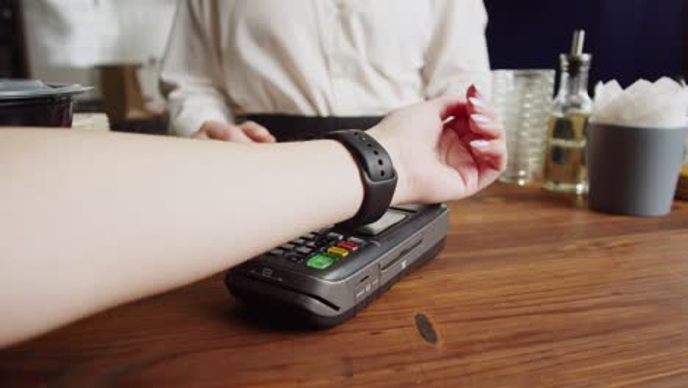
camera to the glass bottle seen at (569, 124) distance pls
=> ~87.7 centimetres
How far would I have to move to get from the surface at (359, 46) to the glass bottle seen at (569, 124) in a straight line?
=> ~30.7 centimetres
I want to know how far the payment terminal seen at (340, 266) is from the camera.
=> ~52.8 centimetres
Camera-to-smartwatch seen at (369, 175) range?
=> ~56.3 centimetres
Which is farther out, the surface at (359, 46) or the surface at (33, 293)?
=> The surface at (359, 46)
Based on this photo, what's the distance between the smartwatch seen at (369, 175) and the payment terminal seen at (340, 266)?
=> ~7.1 centimetres
